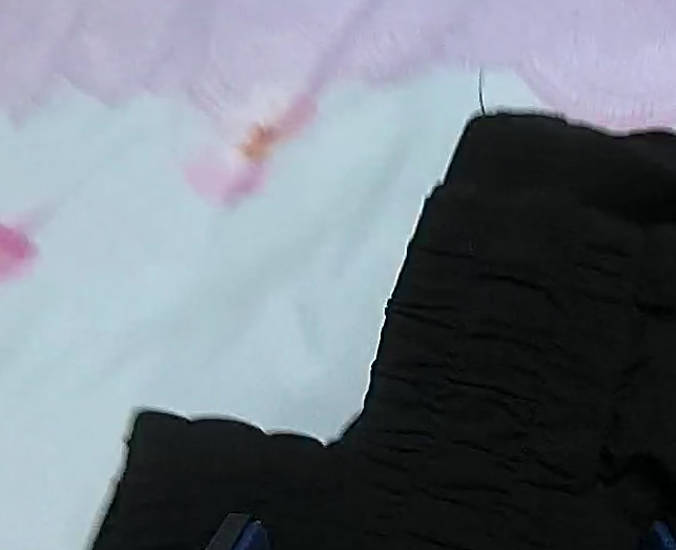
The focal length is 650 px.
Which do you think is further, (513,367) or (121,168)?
(121,168)

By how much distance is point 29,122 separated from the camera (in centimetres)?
28.2

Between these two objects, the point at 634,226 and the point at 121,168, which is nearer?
the point at 634,226

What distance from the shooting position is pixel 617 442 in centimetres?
10.5

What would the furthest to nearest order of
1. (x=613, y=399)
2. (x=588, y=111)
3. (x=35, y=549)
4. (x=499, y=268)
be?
(x=588, y=111)
(x=35, y=549)
(x=499, y=268)
(x=613, y=399)

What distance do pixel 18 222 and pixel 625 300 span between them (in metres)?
0.22

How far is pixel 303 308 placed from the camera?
172 mm

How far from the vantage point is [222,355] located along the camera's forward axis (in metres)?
0.17

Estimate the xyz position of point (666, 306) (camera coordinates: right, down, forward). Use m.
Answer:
(0.064, 0.005, 0.116)

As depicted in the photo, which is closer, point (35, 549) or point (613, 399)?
point (613, 399)

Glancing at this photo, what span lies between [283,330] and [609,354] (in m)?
0.09

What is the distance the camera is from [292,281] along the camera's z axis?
180mm

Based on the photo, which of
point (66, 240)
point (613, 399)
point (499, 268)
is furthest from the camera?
point (66, 240)

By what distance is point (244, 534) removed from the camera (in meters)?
0.10

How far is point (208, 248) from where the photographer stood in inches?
8.10

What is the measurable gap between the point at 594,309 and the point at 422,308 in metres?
0.04

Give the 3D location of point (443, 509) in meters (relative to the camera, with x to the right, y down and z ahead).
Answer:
(0.018, 0.041, 0.108)

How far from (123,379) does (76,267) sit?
55 mm

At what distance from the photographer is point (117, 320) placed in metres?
0.20

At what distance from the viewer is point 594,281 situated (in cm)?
12.2

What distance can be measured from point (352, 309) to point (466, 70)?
0.10 meters

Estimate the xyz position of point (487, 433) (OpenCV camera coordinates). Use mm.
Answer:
(27, 29, 113)
